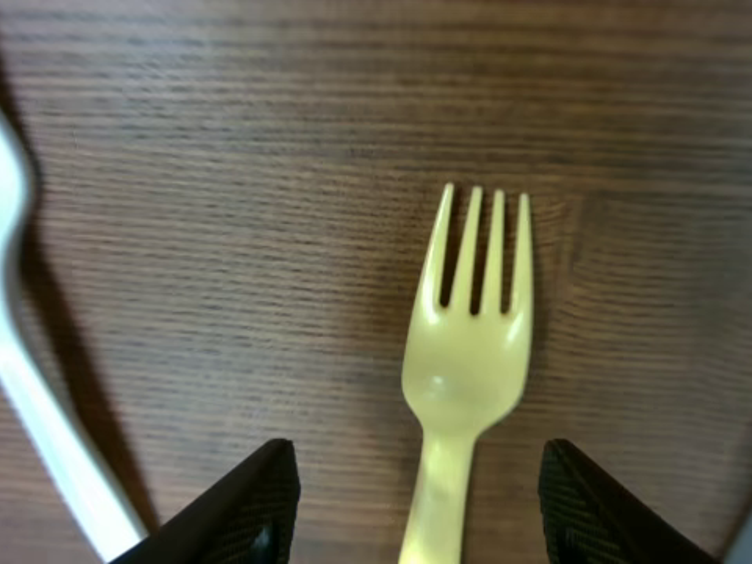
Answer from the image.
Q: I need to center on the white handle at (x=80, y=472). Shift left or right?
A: left
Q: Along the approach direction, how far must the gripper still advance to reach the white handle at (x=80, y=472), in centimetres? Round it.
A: 2
